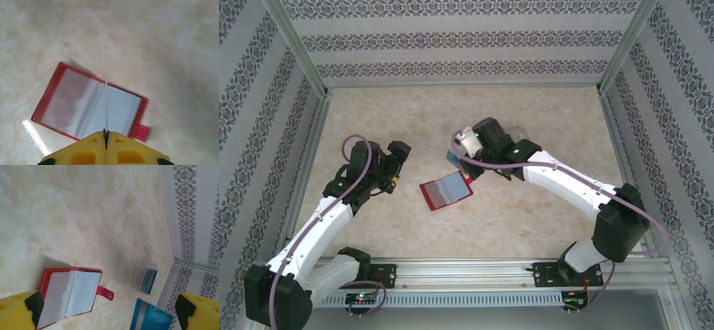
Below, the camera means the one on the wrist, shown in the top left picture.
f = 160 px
the spot at pixel [51, 121] observed depth:
9.8 inches
3D distance between the open card holder located at [77, 104] and the spot at pixel [51, 121]:
1.8 inches
the table located at [180, 28] depth value:
11.3 inches
camera depth of the spot at pixel [81, 151]:
2.8 inches
estimated depth of the spot at pixel [126, 79]:
10.8 inches
direct distance the spot at pixel [126, 79]–the spot at pixel [29, 148]:
7.6 inches
